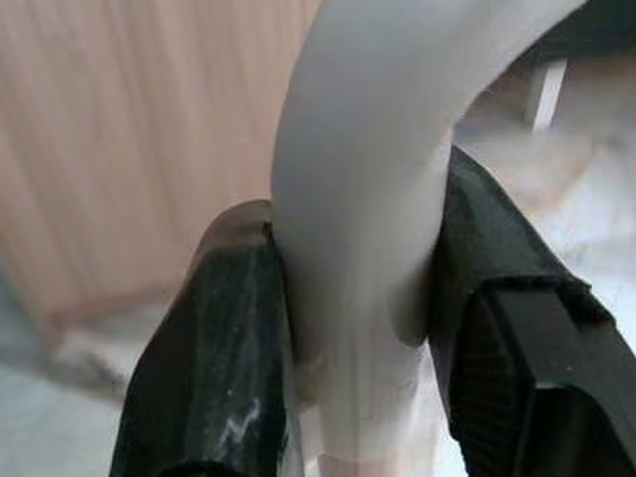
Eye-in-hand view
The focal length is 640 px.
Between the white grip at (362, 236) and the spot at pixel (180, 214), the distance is 79 cm.
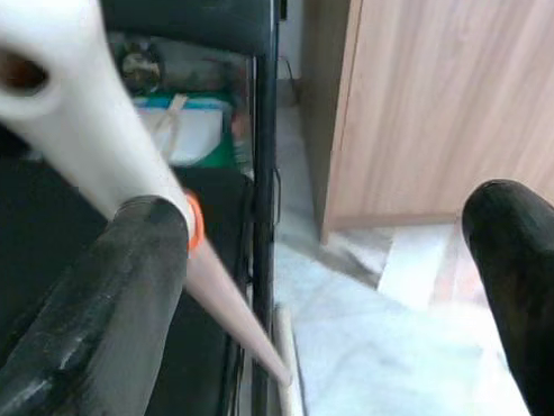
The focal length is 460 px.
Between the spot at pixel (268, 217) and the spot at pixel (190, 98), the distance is 58 cm.
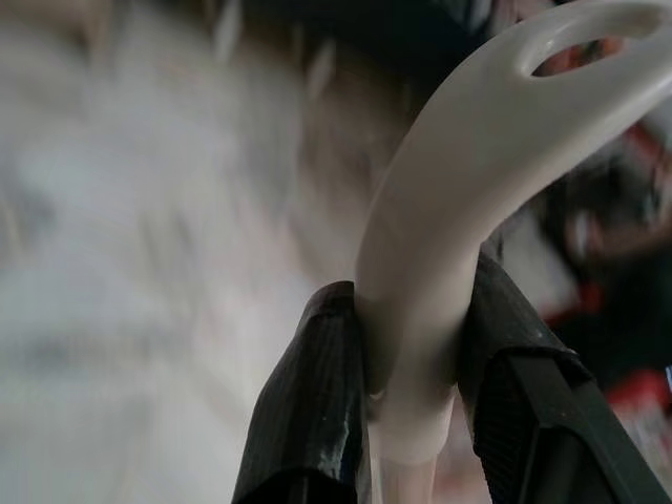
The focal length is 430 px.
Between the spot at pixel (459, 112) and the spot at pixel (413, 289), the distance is 3 cm.
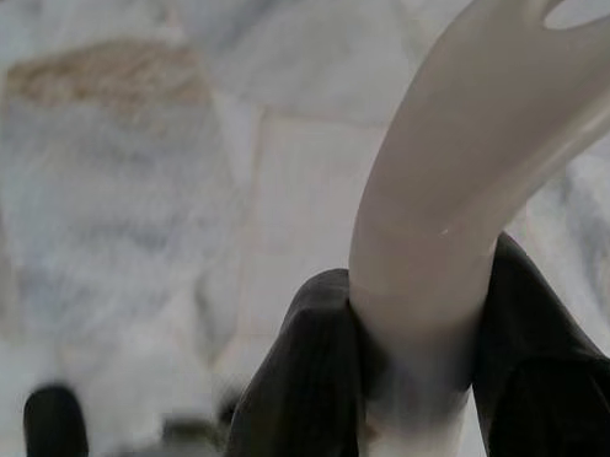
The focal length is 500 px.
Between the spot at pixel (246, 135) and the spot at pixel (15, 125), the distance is 32 cm.
